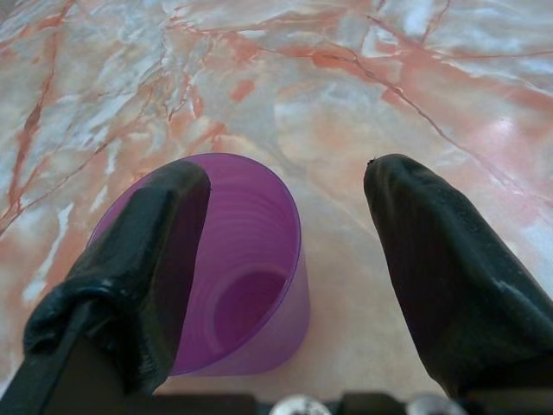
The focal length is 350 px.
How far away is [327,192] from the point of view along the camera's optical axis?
0.687 ft

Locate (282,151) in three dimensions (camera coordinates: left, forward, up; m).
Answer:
(-0.005, 0.239, 0.036)

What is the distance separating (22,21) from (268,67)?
0.473 m

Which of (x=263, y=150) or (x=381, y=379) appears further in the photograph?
(x=263, y=150)

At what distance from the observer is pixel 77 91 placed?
364 millimetres

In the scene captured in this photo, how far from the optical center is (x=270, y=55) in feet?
1.011

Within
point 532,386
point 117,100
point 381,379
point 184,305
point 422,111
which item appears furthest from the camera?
point 117,100

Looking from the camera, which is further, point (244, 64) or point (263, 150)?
point (244, 64)

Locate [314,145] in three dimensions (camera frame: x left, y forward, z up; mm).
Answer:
(-27, 234, 39)

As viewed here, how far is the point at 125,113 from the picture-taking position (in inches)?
12.41

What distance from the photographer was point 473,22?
26.4 cm

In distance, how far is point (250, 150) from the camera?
9.73 inches

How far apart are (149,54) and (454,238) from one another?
386 mm

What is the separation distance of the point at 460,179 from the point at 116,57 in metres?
0.370

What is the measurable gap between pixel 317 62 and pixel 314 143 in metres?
0.090

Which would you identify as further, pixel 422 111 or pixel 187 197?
pixel 422 111

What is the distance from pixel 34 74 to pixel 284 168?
37.0 cm

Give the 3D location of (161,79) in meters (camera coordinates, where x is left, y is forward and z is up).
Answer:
(0.109, 0.334, 0.119)

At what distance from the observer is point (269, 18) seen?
13.64 inches

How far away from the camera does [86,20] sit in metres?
0.472

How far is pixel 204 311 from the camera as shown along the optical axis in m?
0.178

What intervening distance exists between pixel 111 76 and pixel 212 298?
11.48 inches

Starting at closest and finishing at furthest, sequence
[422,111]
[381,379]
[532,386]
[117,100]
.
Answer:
[532,386]
[381,379]
[422,111]
[117,100]
